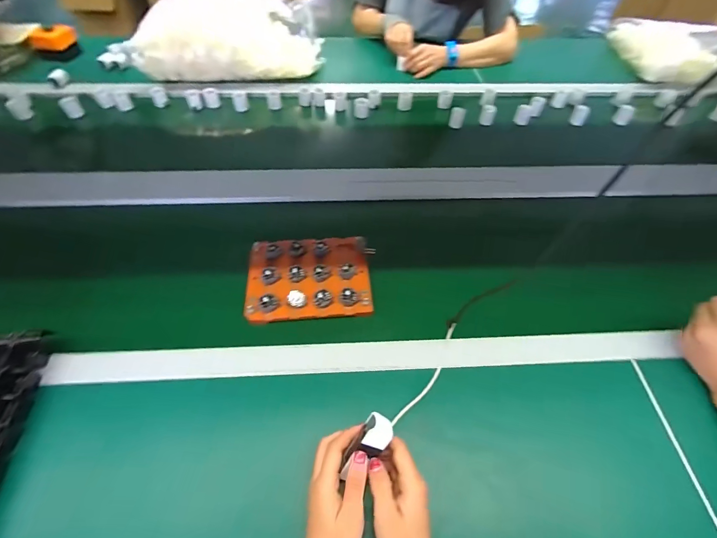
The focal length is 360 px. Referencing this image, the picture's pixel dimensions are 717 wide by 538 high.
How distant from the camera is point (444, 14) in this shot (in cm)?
100.4

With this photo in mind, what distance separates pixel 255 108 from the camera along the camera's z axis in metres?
0.880

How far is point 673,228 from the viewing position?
0.854 metres

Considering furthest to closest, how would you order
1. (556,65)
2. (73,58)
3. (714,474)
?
(556,65)
(73,58)
(714,474)

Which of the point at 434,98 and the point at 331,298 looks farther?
the point at 434,98

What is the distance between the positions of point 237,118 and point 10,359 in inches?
28.57

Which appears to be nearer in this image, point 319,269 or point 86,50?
point 319,269

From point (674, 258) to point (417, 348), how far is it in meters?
0.745

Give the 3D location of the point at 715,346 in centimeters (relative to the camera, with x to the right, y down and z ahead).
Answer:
(45.0, 9.8, 45.3)

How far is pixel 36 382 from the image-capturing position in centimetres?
45.8

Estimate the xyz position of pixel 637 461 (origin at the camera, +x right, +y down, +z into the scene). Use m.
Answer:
(0.357, 0.246, 0.464)

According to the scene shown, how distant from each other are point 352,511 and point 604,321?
826mm

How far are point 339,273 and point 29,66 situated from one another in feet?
3.540

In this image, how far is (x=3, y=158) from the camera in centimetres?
92.2

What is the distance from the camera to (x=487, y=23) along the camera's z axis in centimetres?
99.7

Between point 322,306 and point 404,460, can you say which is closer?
point 404,460

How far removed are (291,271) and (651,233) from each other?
878 millimetres

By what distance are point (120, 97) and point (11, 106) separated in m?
0.227

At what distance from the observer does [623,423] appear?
19.02 inches

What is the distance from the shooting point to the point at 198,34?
0.808m

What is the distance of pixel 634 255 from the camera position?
2.846 ft

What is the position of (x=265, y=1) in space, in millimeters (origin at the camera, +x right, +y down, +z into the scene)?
(-230, -661, 862)

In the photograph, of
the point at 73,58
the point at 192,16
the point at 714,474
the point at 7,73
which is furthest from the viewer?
the point at 73,58
